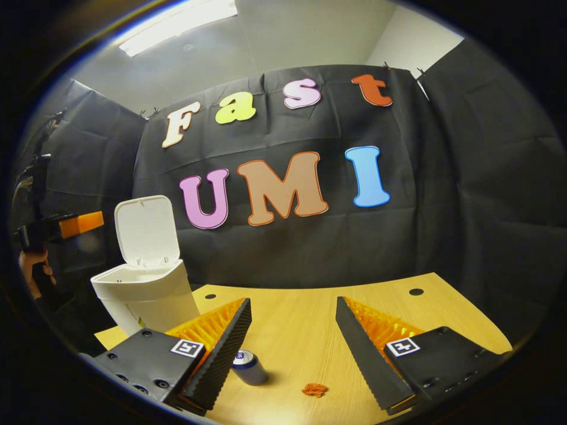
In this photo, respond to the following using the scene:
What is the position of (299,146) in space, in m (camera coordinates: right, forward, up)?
(0.076, 0.880, 0.360)

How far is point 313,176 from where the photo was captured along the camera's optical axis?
0.86 meters

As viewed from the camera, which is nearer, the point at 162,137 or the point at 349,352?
the point at 349,352

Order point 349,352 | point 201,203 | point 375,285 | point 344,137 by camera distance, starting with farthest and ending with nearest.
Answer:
point 201,203 → point 344,137 → point 375,285 → point 349,352

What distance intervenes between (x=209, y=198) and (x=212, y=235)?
213mm

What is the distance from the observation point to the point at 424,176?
2.492ft

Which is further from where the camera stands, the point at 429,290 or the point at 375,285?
the point at 375,285

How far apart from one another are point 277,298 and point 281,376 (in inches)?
17.61

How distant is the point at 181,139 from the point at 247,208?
2.249 feet

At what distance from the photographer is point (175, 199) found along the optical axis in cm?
99.1

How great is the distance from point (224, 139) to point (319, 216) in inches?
26.88

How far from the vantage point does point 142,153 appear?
41.60 inches

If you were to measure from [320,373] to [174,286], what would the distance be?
0.37 meters

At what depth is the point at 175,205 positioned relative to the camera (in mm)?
989

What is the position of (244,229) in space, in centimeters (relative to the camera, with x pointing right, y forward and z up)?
(-18.4, 91.0, -9.1)

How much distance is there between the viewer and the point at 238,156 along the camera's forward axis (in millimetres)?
935

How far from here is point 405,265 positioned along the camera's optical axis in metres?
0.76

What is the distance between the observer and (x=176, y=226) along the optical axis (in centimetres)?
98.5

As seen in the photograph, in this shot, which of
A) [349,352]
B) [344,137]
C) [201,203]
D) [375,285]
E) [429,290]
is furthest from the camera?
[201,203]

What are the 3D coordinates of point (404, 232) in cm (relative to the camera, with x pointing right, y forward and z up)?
(56.0, 76.9, -8.9)

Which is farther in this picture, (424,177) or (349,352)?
(424,177)

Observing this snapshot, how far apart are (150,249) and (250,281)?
60.5cm

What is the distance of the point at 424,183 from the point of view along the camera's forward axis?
2.485ft
